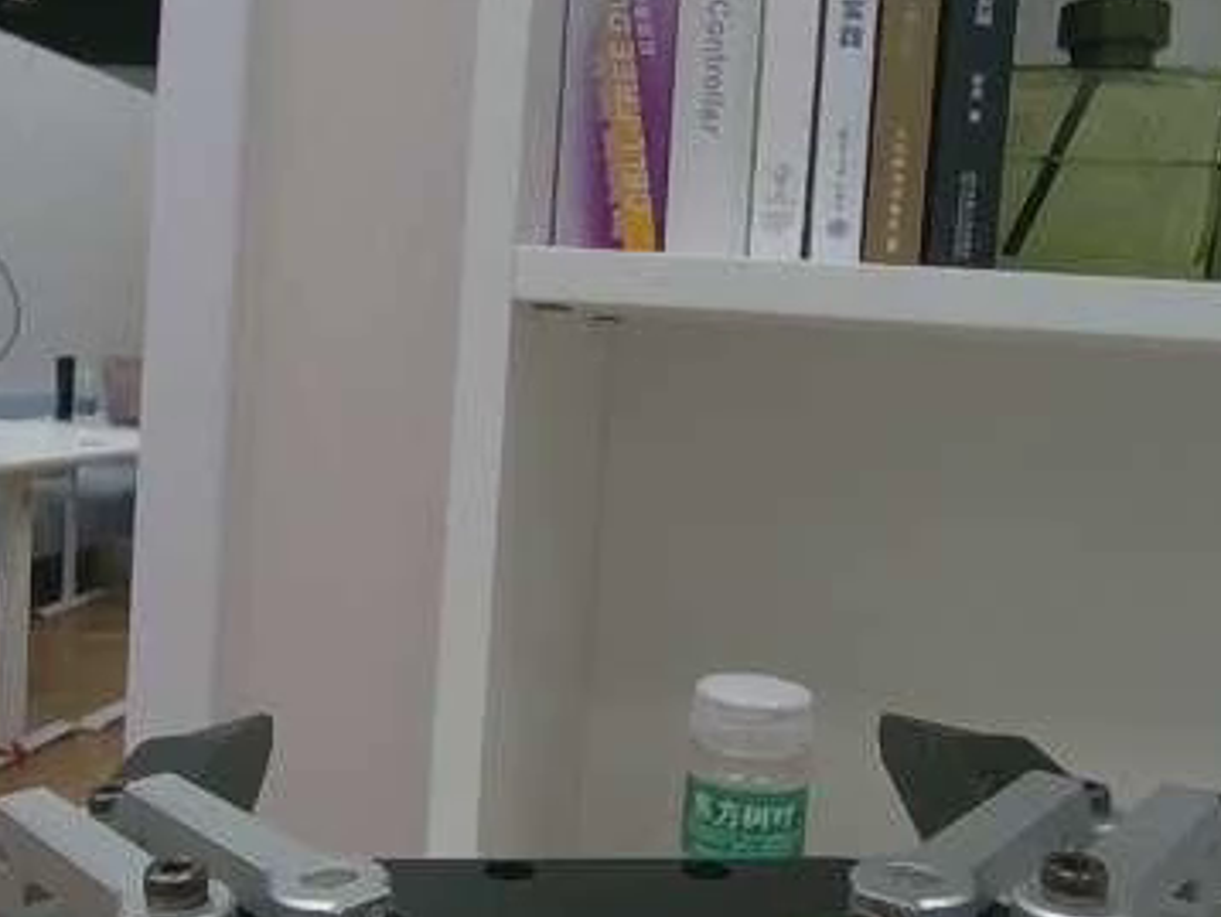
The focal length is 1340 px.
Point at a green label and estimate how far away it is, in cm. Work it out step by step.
Location: (741, 819)
Edge pixels: (683, 816), (806, 816)
Apparent size = 806 - 683 = 123 px
True size ~ 4.0 cm
Depth = focal length * true size / apparent size = 1340 * 4.0 / 123 = 43.6 cm
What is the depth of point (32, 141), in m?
5.33
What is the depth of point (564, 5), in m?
0.50
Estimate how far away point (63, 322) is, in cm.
552.7
